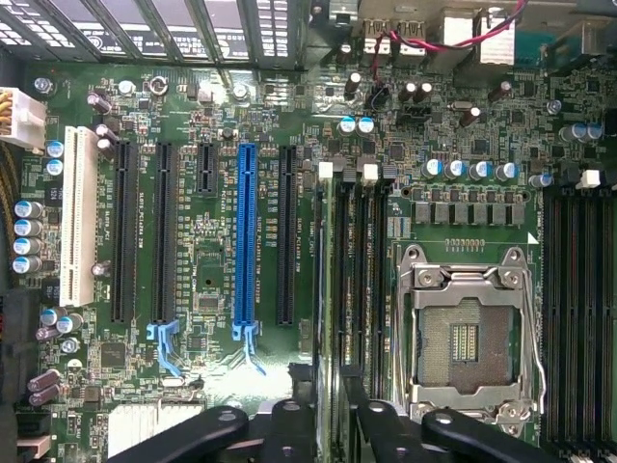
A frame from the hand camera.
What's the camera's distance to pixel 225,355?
around 196 mm
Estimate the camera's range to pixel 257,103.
around 199 mm
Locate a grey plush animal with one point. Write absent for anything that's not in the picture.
absent
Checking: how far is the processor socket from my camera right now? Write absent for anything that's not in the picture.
around 200 mm
